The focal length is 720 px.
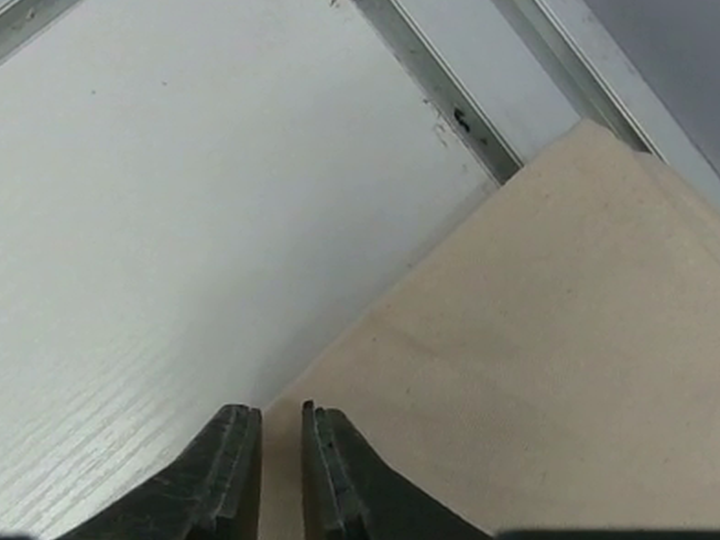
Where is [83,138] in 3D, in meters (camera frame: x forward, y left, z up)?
(0.160, 0.063, 0.030)

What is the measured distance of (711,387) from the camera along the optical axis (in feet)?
0.58

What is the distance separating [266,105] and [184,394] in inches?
2.70

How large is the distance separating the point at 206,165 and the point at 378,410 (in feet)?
0.22

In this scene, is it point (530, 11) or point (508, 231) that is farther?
point (530, 11)

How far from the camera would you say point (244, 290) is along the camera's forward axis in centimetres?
16.2

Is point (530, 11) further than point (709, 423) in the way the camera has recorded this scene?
Yes

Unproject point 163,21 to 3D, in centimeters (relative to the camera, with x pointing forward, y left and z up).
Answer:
(16.5, 4.5, 5.7)

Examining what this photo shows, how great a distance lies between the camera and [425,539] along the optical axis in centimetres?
7.7

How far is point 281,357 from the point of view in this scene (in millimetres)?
162

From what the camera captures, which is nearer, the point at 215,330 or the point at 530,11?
the point at 215,330

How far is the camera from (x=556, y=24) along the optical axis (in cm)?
19.7

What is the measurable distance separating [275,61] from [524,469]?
11.0 centimetres

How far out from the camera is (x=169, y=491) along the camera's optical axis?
9.1 cm

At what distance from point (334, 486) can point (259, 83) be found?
0.10 m

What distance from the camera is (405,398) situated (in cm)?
16.5

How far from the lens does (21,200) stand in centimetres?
15.7

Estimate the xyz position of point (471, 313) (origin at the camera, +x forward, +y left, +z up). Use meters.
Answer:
(0.169, -0.025, -0.010)

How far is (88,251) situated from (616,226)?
0.12 meters

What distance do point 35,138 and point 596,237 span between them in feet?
0.43

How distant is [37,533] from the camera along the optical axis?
0.15 m
